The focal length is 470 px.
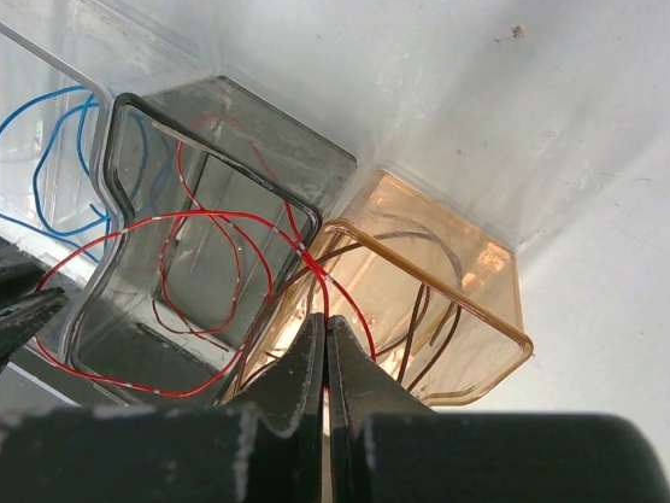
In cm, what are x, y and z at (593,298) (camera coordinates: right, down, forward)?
(11.4, 2.1, 20.6)

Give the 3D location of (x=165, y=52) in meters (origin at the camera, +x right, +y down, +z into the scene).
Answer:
(-0.076, -0.089, 0.212)

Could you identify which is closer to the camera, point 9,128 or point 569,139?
point 569,139

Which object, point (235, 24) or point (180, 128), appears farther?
point (235, 24)

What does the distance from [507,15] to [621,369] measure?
0.165 meters

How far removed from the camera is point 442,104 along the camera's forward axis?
0.617 feet

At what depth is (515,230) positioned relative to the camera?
203 millimetres

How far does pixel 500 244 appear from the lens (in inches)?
8.17

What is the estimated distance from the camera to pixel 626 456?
3.1 centimetres

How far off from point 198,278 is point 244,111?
115mm

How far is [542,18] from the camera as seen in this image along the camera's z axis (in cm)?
16.5

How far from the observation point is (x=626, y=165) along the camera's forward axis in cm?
17.8

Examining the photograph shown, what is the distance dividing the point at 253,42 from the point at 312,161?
60 mm

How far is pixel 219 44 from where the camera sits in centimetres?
20.3

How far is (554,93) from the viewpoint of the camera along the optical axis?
0.572 ft

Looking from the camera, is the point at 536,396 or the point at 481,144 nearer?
the point at 481,144

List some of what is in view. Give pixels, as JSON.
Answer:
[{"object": "red cable", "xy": [218, 216]}]

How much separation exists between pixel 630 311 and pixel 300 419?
7.53 inches
